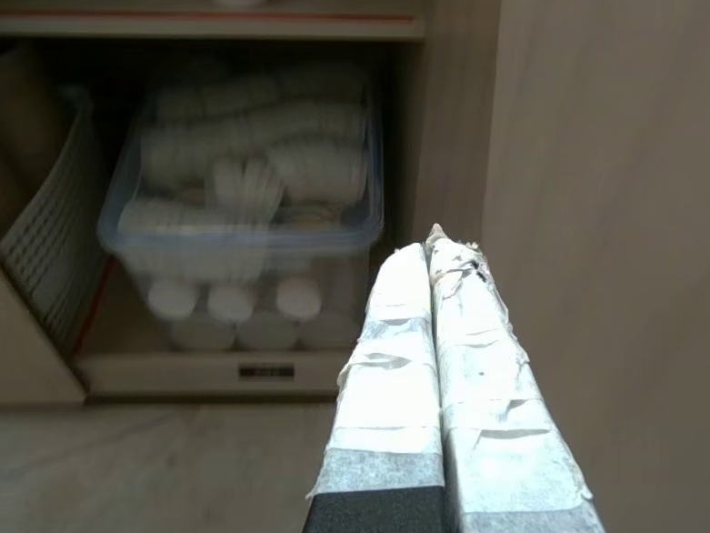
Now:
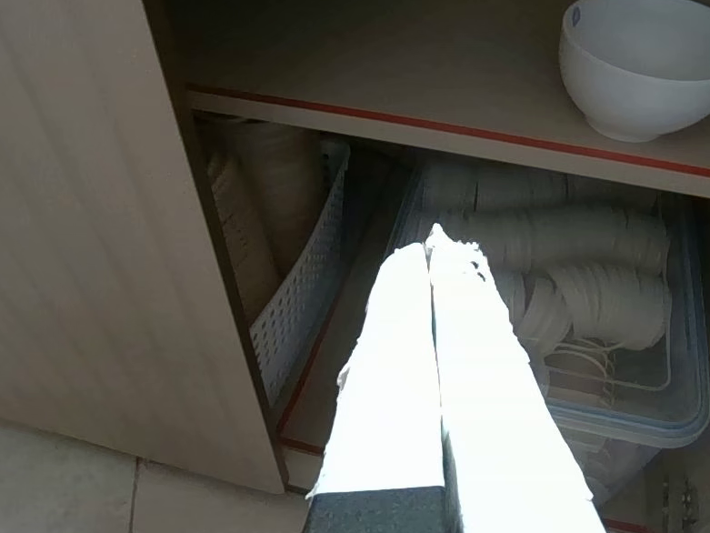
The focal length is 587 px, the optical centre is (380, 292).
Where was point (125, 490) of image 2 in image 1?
out of view
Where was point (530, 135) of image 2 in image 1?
[165, 12]
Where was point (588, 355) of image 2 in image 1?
[312, 214]
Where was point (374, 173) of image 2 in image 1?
[127, 115]
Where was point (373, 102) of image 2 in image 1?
[36, 6]
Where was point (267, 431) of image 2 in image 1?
[37, 325]
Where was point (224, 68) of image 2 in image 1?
out of view
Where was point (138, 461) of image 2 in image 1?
out of view
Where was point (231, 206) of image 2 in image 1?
out of view
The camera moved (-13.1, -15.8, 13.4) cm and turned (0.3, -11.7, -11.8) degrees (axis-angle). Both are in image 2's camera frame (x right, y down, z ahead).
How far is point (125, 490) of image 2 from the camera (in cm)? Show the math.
Match in image 1: out of view, so can't triangulate
Depth by eye ≈ 74.8 cm
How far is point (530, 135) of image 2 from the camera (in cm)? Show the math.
Match in image 1: (165, 12)
Lens distortion: small
Without the rotation = (165, 12) rotated by (-0.3, 11.7, 11.8) degrees = (350, 3)
Shift in x = 350 - 530 = -180 px
Pixels from centre = 350 - 380 = -30 px
Depth = (focal length · move right - pixels from centre · move ahead) / shift = (587 · (-13.1) - (-30) · 13.4) / (-180) = (-7689.7 - (-402)) / (-180) = -7287.7 / (-180) = 40.5 cm
